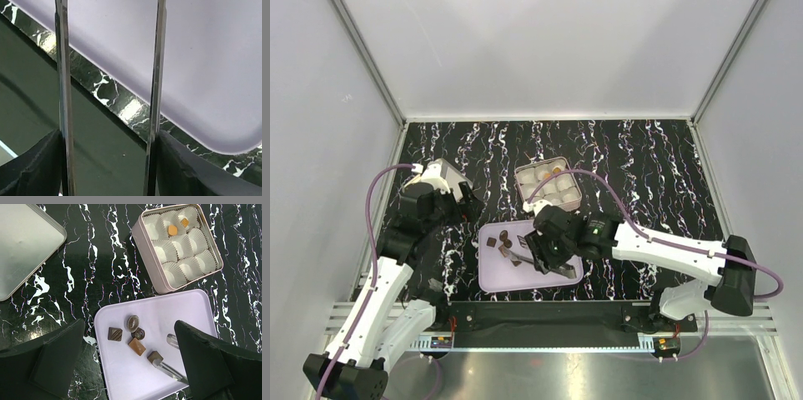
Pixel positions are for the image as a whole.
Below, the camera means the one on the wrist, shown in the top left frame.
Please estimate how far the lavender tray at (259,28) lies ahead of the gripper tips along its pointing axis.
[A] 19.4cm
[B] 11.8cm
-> [B]
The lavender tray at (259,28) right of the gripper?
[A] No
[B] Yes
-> [B]
